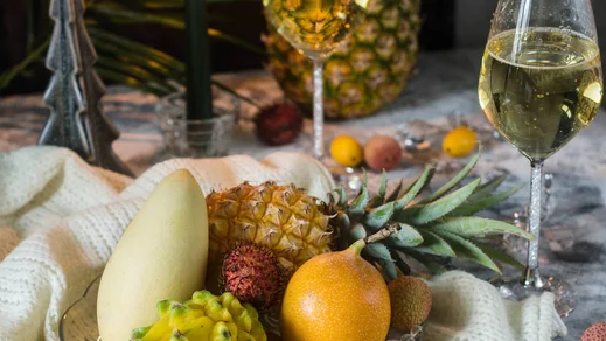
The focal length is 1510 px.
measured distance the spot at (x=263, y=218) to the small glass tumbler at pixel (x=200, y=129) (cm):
40.2
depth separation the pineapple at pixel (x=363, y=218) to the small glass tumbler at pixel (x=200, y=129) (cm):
33.8
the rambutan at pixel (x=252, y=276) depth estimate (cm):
107.8
